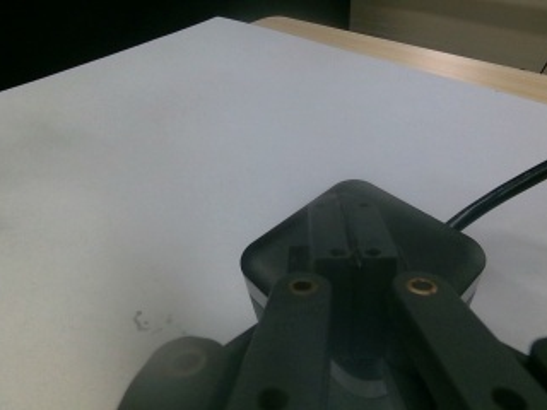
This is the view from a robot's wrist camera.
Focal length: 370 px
depth from camera for the adapter at x=363, y=248
(Unit: mm) Just the number.
Answer:
81
depth from camera for the surface at x=339, y=118
(Unit: mm) Just the number.
Answer:
283
Give the 3D distance separating the surface at x=496, y=103 and the adapter at x=363, y=248. (Unit: mm) Just the number.
Answer:
258
Would the surface at x=41, y=105 be farther from the viewpoint than the surface at x=496, y=103? (yes/no)
Answer:
yes
Is the surface at x=199, y=120 more in the foreground than the surface at x=358, y=378? (yes/no)
Answer:
no
